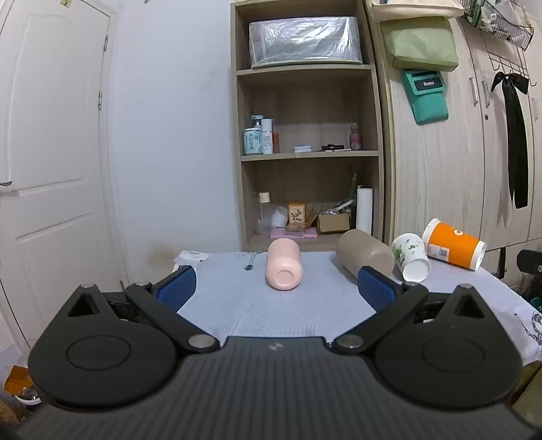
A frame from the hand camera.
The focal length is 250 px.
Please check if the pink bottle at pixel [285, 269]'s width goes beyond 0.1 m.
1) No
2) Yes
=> 1)
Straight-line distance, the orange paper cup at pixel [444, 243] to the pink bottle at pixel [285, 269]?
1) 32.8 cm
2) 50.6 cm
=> 1)
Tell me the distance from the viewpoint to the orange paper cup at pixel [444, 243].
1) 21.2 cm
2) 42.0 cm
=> 2)
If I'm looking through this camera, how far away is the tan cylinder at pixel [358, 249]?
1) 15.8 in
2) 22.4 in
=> 1)
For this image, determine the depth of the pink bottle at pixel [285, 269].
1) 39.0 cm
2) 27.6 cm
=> 1)
